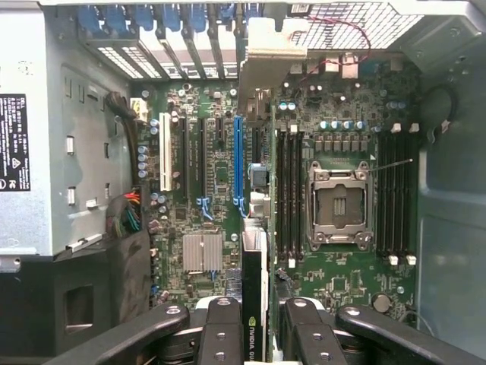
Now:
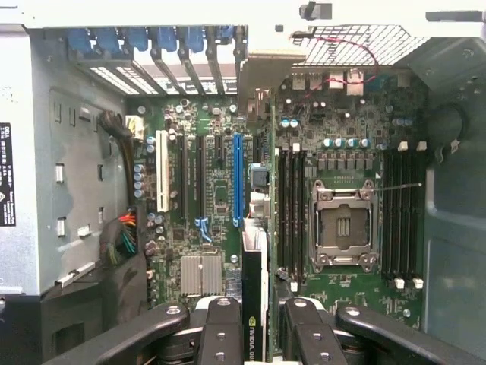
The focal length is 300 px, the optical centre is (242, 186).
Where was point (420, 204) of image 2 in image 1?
[413, 185]
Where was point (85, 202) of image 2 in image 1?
[93, 176]
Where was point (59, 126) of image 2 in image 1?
[70, 101]
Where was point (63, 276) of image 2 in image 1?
[73, 242]
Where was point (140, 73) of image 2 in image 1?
[145, 54]
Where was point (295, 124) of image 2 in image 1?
[293, 107]
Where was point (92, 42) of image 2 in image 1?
[100, 23]
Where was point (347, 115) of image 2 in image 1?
[342, 98]
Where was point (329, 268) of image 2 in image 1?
[326, 246]
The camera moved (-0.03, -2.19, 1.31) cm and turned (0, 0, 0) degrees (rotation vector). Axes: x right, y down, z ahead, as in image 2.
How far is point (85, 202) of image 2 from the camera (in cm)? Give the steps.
In image 1: (93, 176)
Lens distortion: small
Corrected for the turn = (93, 176) rotated by (0, 0, 0) degrees = (93, 176)
Parallax in y = 176 - 202 = -26 px
Pixels from centre = 176 - 186 = -10 px
Depth = (focal length * move down - pixels from centre * move ahead) / parallax = (300 * (-2.19) - (-10) * 1.31) / (-26) = (-657 - (-13.1)) / (-26) = -643.9 / (-26) = 24.8 cm
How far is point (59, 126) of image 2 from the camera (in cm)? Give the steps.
In image 1: (70, 101)
Lens distortion: small
Corrected for the turn = (70, 101) rotated by (0, 0, 0) degrees = (70, 101)
Parallax in y = 101 - 126 = -25 px
Pixels from centre = 101 - 186 = -85 px
Depth = (focal length * move down - pixels from centre * move ahead) / parallax = (300 * (-2.19) - (-85) * 1.31) / (-25) = (-657 - (-111.35)) / (-25) = -545.65 / (-25) = 21.8 cm
